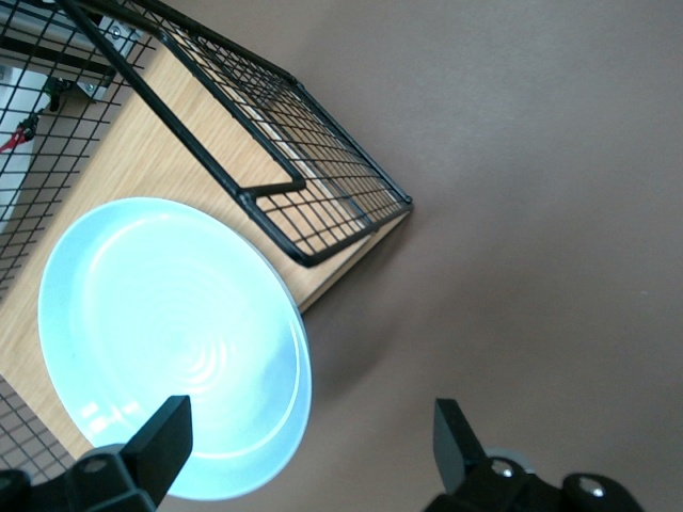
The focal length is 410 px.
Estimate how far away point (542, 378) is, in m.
0.355
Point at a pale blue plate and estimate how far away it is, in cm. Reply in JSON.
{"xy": [161, 332], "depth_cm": 25.0}
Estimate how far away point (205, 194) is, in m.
0.230
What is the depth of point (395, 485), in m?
0.418
